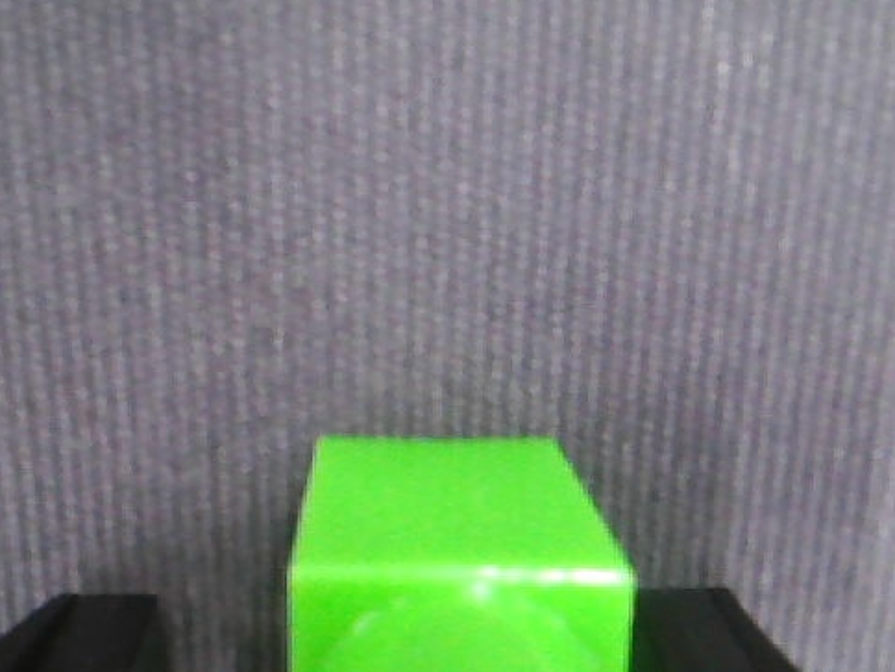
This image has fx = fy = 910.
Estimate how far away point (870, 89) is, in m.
0.101
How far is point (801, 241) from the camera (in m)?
0.106
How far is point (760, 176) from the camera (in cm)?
10.4
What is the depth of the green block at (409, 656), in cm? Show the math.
Real size ≈ 3.2 cm
Endpoints: (291, 656), (627, 656)
Size in the image = 627 − 291 = 336 px
Depth = focal length × real size / size in the image = 910 × 3.2 / 336 = 8.7 cm
